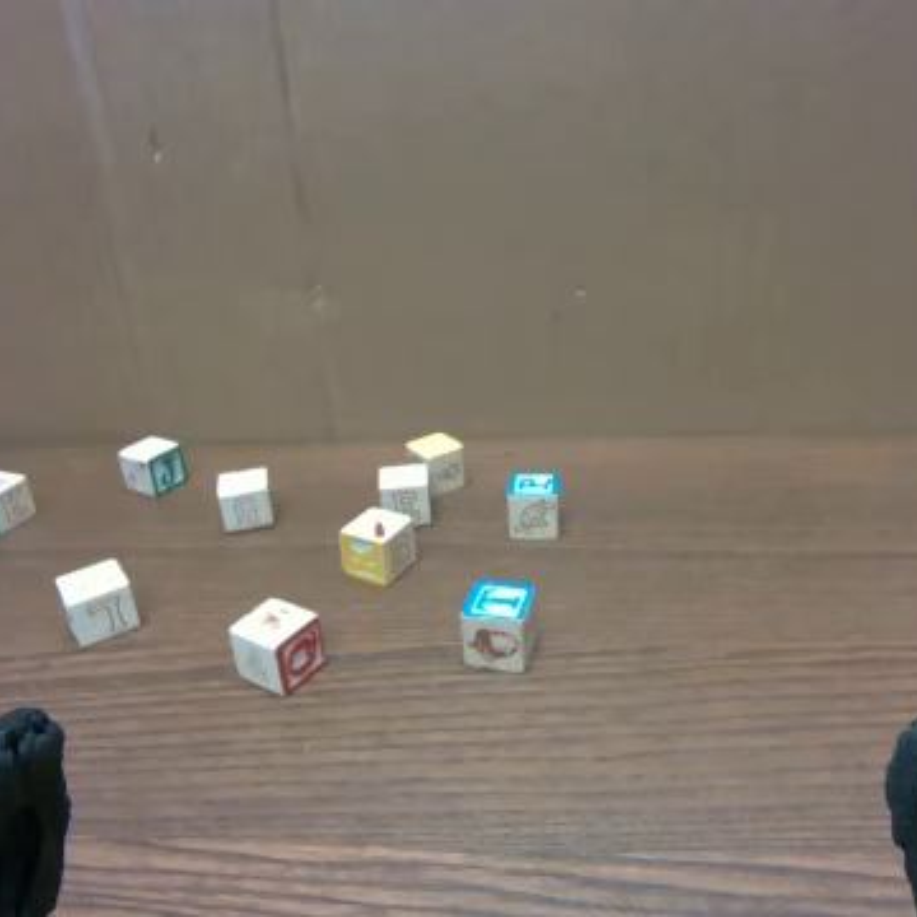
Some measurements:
Would the left-right distance between the bee cube @ x=495, y=620 and the wooden cube @ x=276, y=635 start shrinking if the bee cube @ x=495, y=620 rolled toward the left of the picture?
Answer:
yes
When swapping the wooden cube @ x=276, y=635 and the bee cube @ x=495, y=620, which object travels toward the right of the frame: the wooden cube @ x=276, y=635 or the bee cube @ x=495, y=620?
Answer:
the wooden cube
